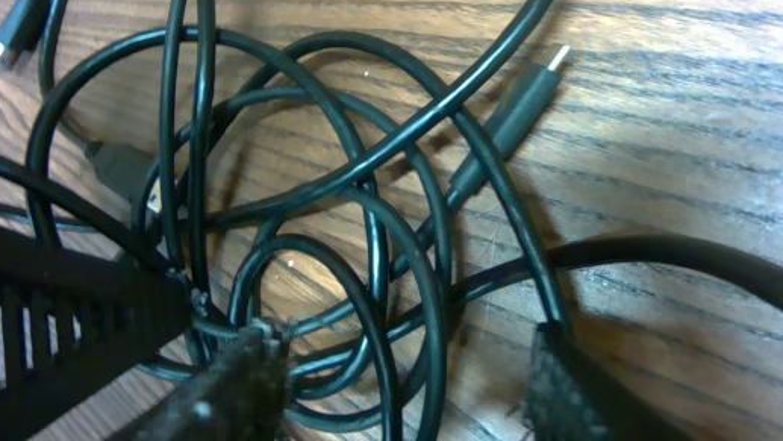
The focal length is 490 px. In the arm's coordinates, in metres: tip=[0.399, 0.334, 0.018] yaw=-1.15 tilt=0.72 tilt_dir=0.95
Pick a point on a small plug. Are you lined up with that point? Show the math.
Small plug: at (526, 100)
Spot straight below the gripper: (437, 336)
Offset right in the image ≈ 0.018 m
Offset up in the image ≈ 0.052 m
Image right, in the arm's axes = (cos(yaw), sin(yaw)) = (cos(-1.15), sin(-1.15)) = (0.408, -0.913)
Image up, in the arm's axes = (-sin(yaw), cos(yaw)) = (0.913, 0.408)
Move = offset right × image right + offset up × image up = 0.018 × (0.408, -0.913) + 0.052 × (0.913, 0.408) = (0.055, 0.005) m
Goal = tip + move = (0.399, 0.334) + (0.055, 0.005) = (0.454, 0.339) m
Length of the move = √(0.055² + 0.005²) = 0.055 m
Lined up (within 0.02 m)? 0.055 ≥ 0.02, so no
